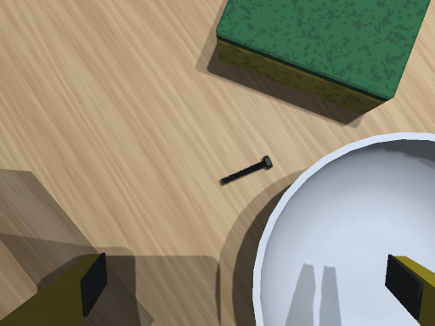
**Question:** How far must the end effector move forward until its tips are level with the bowl at (348, 235), in inches? Roughly is fine. Answer in JSON.
**Answer:** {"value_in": 2}

**Question:** Measure how far the block at (50, 252) is from the gripper's fingertips. I need it in inches. Roughly is fine. Answer in JSON.
**Answer:** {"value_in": 3}

**Question:** On which side, left or right, of the fingers is the bowl at (348, 235)? Answer in JSON.
**Answer:** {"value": "right"}

